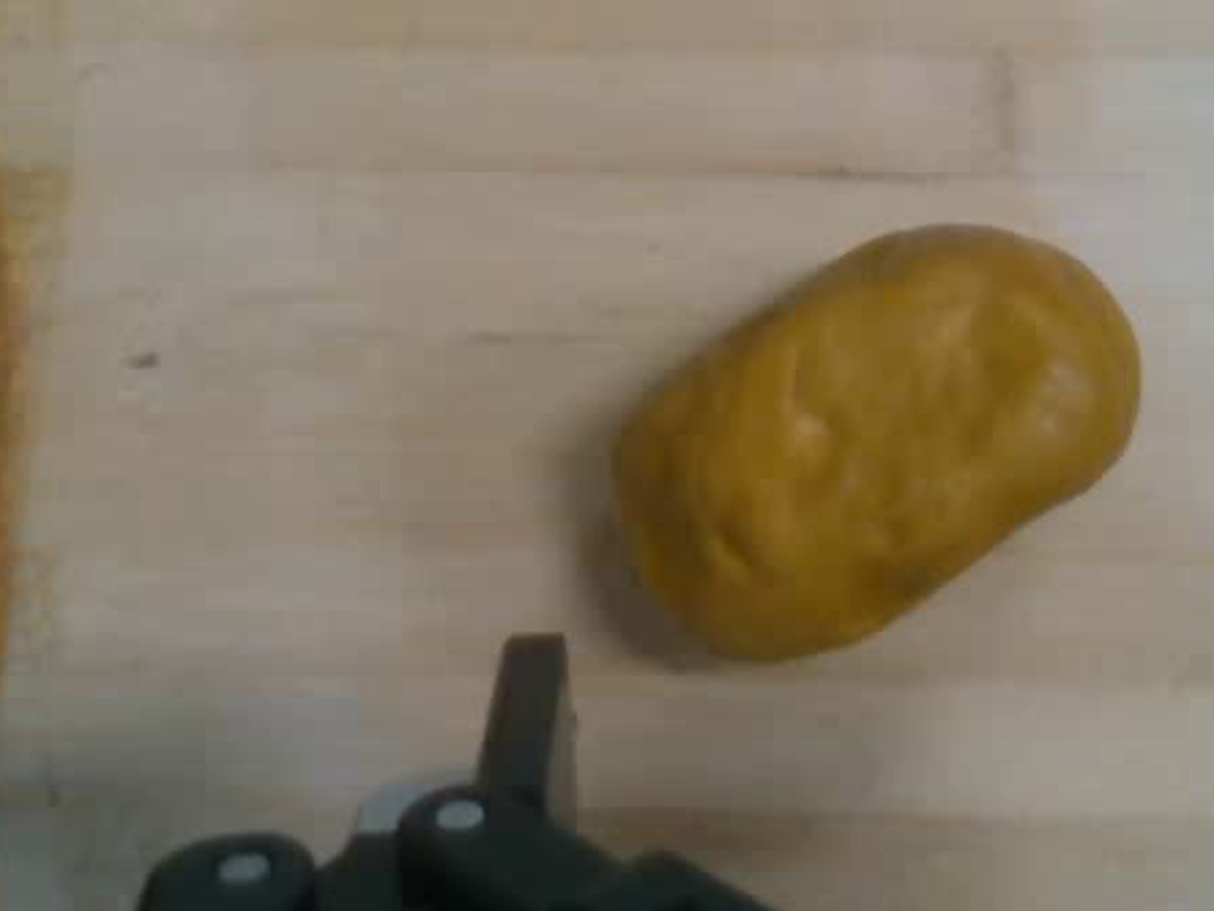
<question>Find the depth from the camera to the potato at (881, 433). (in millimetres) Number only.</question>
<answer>258</answer>
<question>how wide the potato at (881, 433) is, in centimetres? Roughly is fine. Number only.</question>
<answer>5</answer>
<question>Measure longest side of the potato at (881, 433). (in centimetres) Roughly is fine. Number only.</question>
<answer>9</answer>
